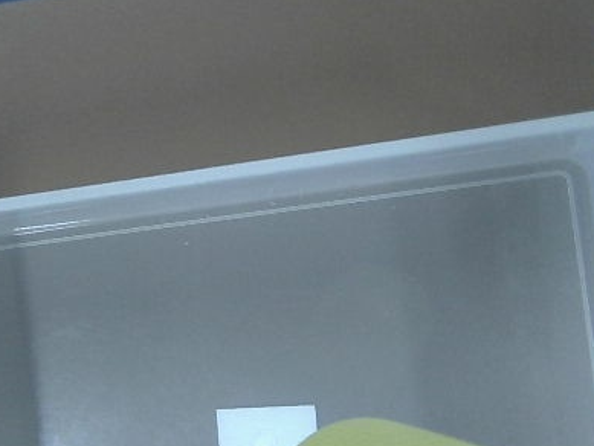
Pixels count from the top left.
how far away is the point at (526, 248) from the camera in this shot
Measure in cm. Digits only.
31.9

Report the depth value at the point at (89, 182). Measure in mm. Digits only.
329

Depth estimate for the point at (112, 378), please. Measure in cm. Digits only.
32.9

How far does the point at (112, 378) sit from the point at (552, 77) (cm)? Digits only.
23.9

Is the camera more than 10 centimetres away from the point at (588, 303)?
Yes

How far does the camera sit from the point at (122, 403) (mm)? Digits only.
329

